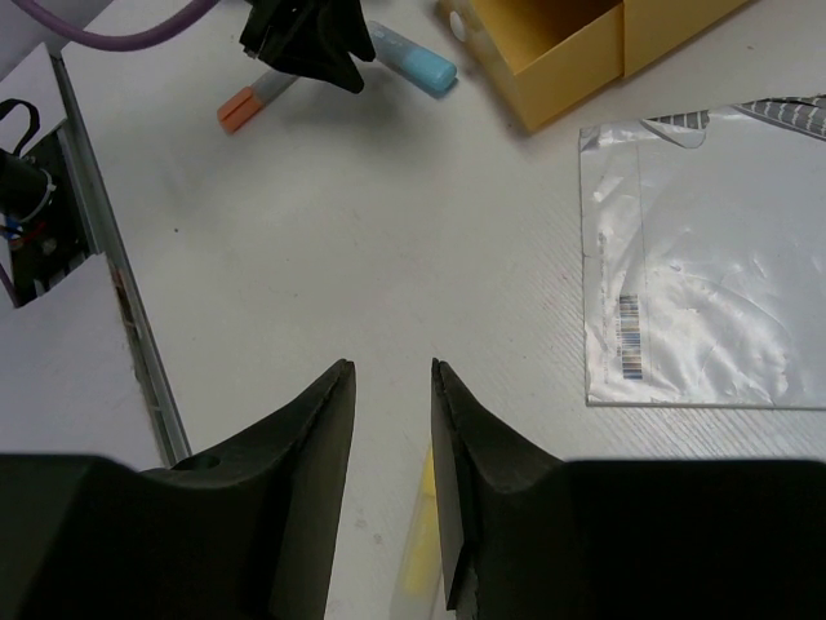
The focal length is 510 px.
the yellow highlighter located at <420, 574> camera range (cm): 29.1
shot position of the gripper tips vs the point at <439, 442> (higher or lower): higher
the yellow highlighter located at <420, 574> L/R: right
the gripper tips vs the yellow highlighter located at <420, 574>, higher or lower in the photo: higher
